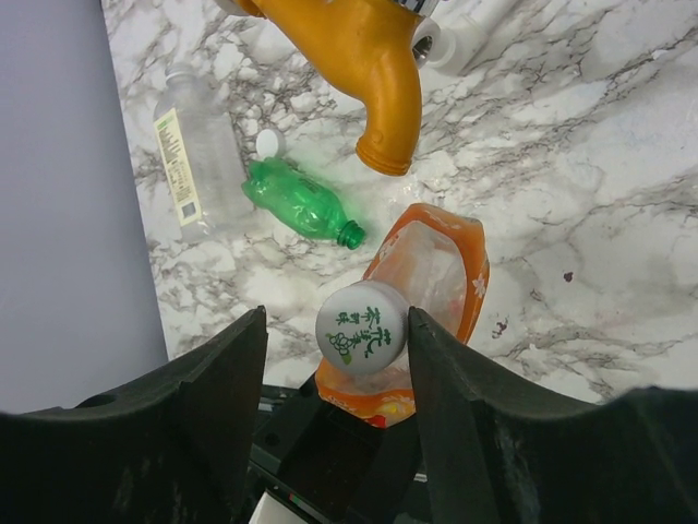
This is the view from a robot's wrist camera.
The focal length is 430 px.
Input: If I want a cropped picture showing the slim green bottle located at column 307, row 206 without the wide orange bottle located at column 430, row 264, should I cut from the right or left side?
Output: Right
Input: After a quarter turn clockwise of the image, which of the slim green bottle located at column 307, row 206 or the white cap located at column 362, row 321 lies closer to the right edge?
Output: The slim green bottle
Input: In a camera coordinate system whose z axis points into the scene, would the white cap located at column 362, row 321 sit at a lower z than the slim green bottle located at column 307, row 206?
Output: Yes
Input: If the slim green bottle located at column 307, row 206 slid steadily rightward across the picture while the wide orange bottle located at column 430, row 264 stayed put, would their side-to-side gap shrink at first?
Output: Yes
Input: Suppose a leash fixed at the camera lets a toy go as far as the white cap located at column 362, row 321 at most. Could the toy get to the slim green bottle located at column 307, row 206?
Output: No
